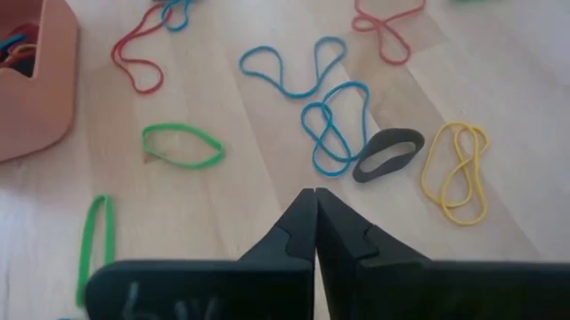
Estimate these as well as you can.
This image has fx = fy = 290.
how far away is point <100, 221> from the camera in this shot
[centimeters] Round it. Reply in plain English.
The estimated depth of point <100, 221> from the camera is 22cm.
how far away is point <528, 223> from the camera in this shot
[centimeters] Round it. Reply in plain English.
The estimated depth of point <528, 223> from the camera is 18cm.
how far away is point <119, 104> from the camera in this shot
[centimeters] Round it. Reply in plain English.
The estimated depth of point <119, 104> from the camera is 27cm.
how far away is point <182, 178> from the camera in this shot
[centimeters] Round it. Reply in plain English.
The estimated depth of point <182, 178> from the camera is 23cm.
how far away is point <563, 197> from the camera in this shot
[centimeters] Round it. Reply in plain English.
The estimated depth of point <563, 197> from the camera is 19cm.
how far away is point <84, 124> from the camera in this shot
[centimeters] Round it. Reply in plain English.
The estimated depth of point <84, 124> from the camera is 26cm.
